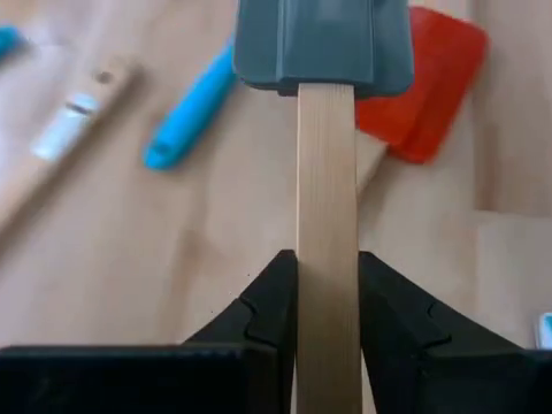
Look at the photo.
Estimate, in the real 3D scene, the distance from the red spatula at (423, 79) to the grey spatula at (323, 46). Answer: 3.1 inches.
Depth-wise, the grey spatula at (323, 46) or the red spatula at (423, 79): which comes first? Answer: The grey spatula.
depth of point (510, 268) Answer: 6.1 inches.
